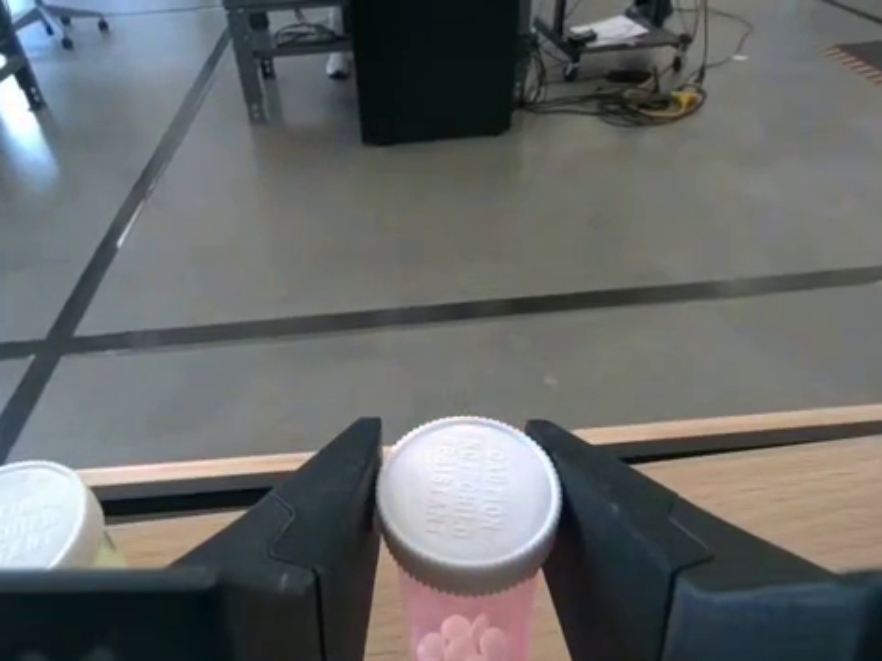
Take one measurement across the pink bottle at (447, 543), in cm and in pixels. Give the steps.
True span ≈ 2.2 cm
Opposite edges: (387, 543), (554, 543)
Span in the image = 554 − 387 = 167 px
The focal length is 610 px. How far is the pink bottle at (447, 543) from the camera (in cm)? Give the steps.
Depth = focal length × true span / span in the image = 610 × 2.2 / 167 = 8.0 cm
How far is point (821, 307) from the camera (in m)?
1.541
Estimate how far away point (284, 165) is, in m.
2.285
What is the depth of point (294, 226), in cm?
196.4
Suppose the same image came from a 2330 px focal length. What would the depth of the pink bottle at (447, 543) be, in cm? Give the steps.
Depth = focal length × true span / span in the image = 2330 × 2.2 / 167 = 30.7 cm
